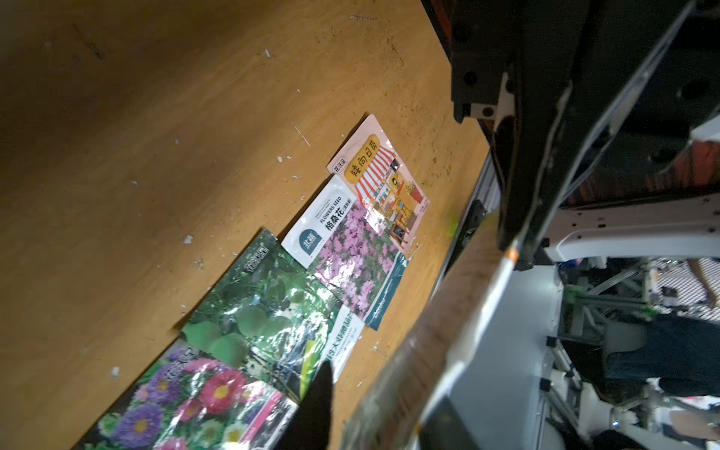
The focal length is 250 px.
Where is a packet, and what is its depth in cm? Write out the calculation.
Location: (353, 258)
Edge pixels: (324, 285), (374, 231)
Span in pixels = √((374 − 324)² + (285 − 231)²) = 74 px
True span ≈ 10.2 cm
Distance from the camera = focal length × true span ÷ span in pixels = 250 × 10.2 ÷ 74 = 34.5 cm
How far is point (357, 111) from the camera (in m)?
0.365
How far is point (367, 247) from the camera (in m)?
0.354
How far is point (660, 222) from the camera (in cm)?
30.8
